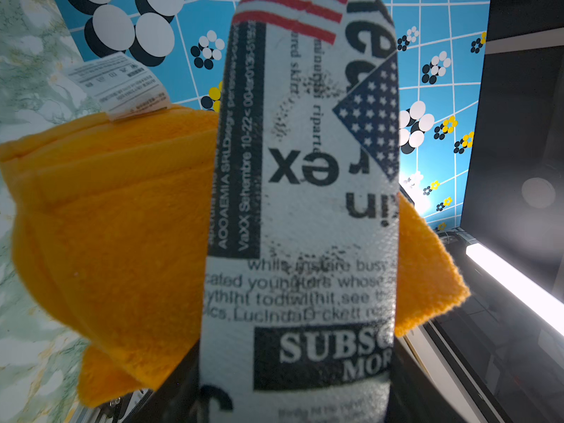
What's the spatial distance between the spot at <484, 253> and the spot at <334, 345> in cm?
Answer: 88.5 cm.
Tell me if the spot at <290, 68> is farther away than the spot at <402, 44>.
Answer: No.
From the camera, how far is the spot at <363, 48> in cm?
Answer: 7.0 cm.
What's the depth of the spot at <284, 69> in this frame in cm?
Answer: 6.9 cm.
what depth is the spot at <334, 345> at
Give it in cm.
Answer: 6.6 cm.
Work out how far the spot at <134, 398> is from the camera's viewpoint. Give it in cm.
Answer: 7.0 cm.
